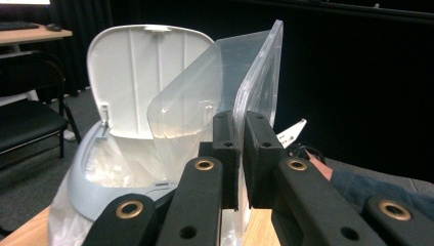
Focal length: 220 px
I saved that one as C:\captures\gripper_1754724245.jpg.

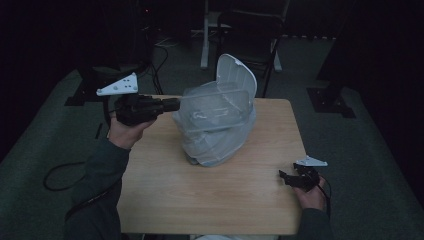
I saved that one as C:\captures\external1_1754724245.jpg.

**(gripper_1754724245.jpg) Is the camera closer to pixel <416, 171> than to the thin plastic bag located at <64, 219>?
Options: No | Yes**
No

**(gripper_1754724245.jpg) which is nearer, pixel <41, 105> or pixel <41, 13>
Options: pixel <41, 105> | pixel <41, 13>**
pixel <41, 105>

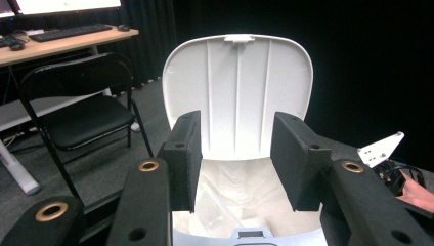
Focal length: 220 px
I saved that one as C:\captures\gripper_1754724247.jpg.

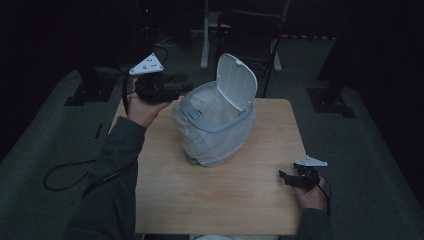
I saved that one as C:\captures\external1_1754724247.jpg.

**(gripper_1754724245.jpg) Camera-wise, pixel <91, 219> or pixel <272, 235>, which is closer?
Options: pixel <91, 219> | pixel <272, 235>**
pixel <91, 219>

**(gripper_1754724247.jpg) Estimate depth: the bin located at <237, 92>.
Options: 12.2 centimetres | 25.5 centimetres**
25.5 centimetres

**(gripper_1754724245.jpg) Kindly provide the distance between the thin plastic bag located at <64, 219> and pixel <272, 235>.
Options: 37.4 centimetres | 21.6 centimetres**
37.4 centimetres

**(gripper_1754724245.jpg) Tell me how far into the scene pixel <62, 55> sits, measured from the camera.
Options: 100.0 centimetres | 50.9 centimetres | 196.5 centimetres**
196.5 centimetres

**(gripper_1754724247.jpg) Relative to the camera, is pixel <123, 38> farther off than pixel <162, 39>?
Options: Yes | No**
No

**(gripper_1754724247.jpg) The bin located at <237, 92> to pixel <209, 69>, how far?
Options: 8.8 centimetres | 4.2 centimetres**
4.2 centimetres

